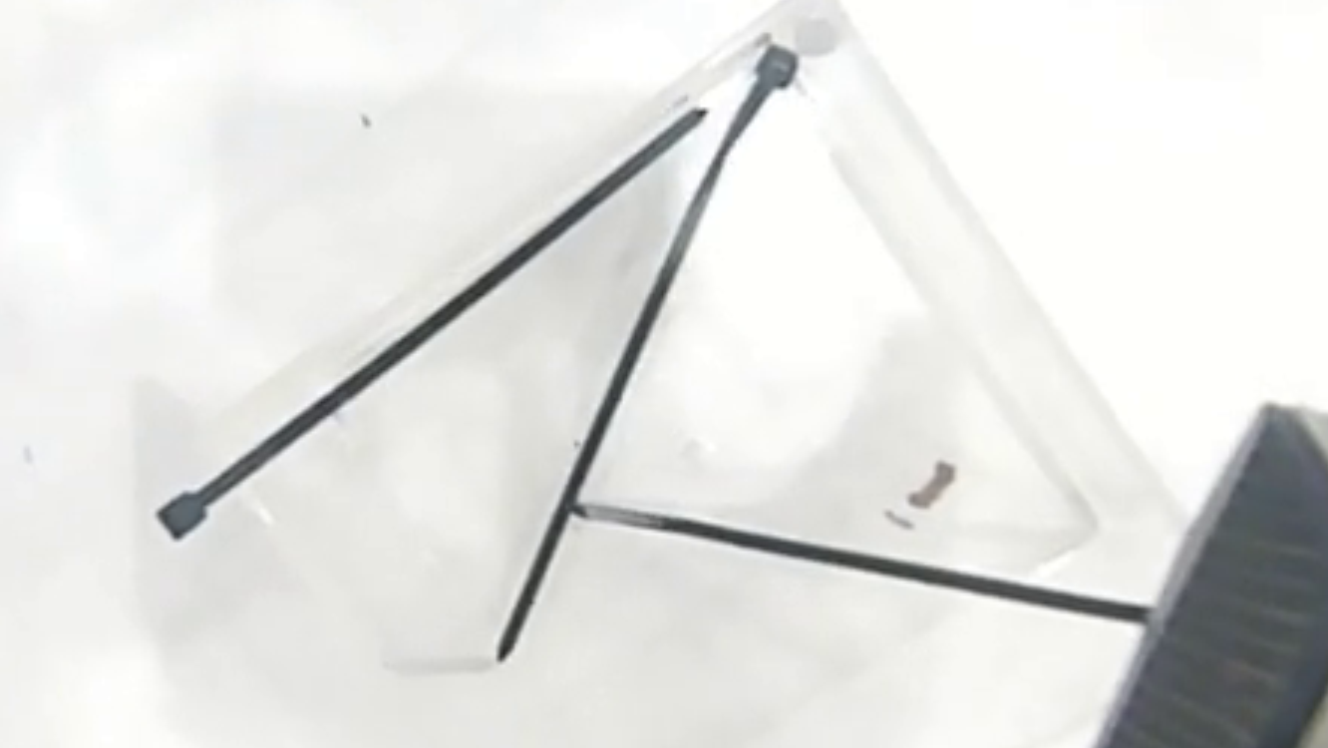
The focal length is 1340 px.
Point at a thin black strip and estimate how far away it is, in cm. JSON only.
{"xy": [192, 507], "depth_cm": 21.4}
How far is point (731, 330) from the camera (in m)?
0.200
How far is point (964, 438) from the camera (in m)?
0.199
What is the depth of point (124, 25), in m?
0.203
